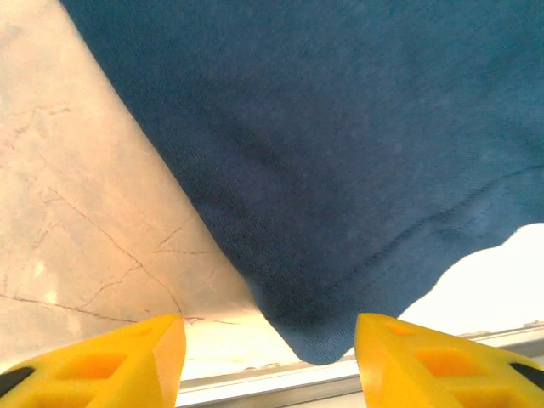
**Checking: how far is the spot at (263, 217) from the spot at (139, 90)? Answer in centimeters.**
about 4.4 centimeters

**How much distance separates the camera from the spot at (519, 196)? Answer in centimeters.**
about 11.3 centimeters

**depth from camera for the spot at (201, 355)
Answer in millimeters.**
about 108 millimeters

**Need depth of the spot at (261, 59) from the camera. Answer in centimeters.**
about 7.9 centimeters

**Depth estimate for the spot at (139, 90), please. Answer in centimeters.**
about 7.6 centimeters

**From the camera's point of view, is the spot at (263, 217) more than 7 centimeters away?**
yes

